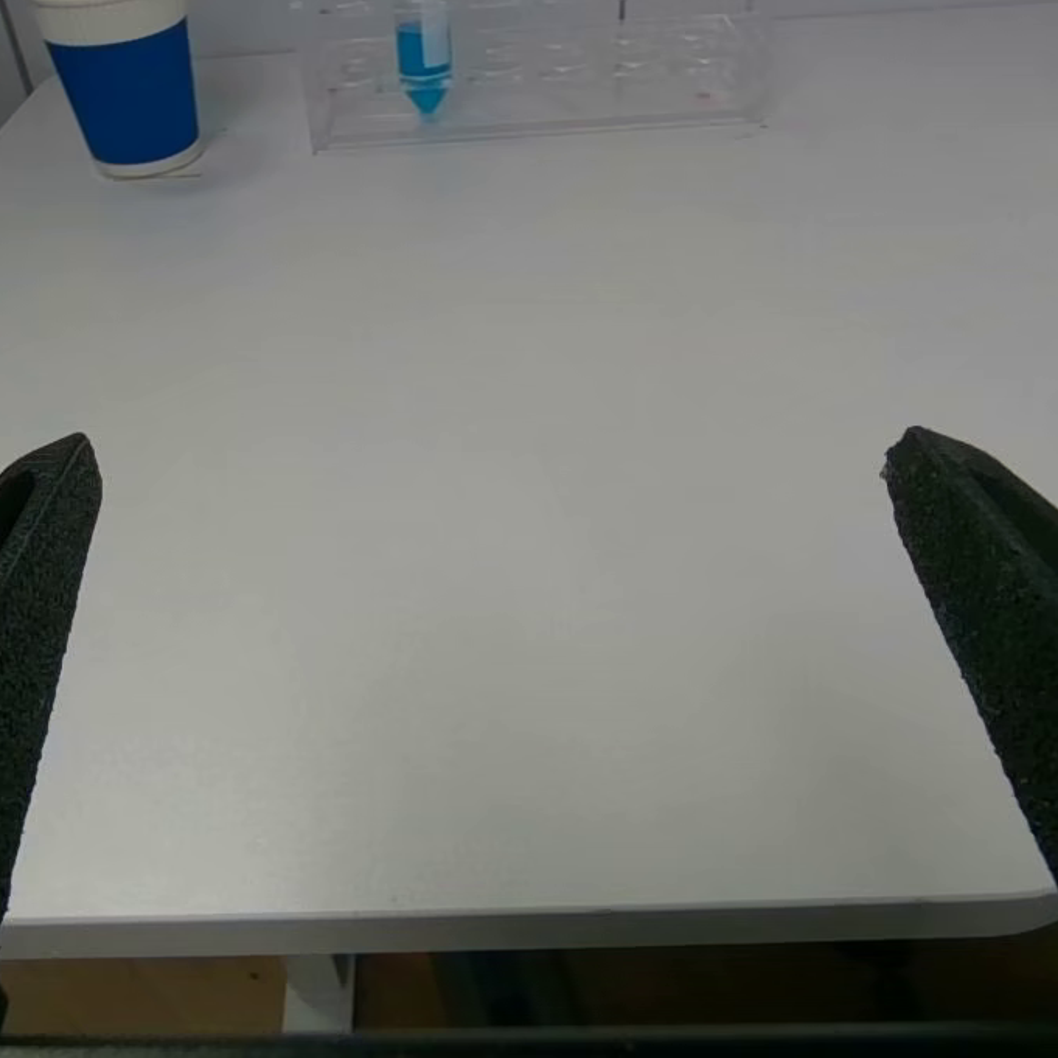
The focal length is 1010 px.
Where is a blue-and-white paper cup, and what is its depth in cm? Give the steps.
Pixel: (115, 34)
Endpoints: (61, 76), (189, 60)
Size in the image = sqrt((189 - 61)^2 + (76 - 60)^2) = 129 px
Real size ≈ 6.2 cm
Distance from the camera = focal length * real size / size in the image = 1010 * 6.2 / 129 = 48.5 cm
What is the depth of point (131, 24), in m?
0.47
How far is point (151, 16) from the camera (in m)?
0.47
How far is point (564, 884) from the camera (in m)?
0.22
